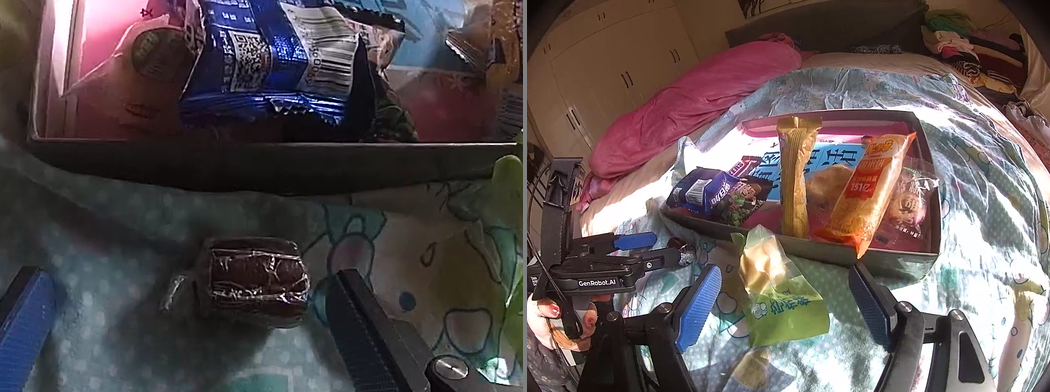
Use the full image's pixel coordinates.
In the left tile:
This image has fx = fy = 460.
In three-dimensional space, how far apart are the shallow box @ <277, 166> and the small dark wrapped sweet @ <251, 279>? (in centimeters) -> Just about 3.4 centimeters.
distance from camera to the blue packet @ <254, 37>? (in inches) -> Around 4.6 inches.
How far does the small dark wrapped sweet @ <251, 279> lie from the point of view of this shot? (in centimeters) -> The small dark wrapped sweet @ <251, 279> sits about 11.9 centimeters away.
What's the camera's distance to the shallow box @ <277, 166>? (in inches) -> Maybe 5.2 inches.
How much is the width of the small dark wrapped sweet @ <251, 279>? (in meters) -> About 0.033 meters, judging by the image.
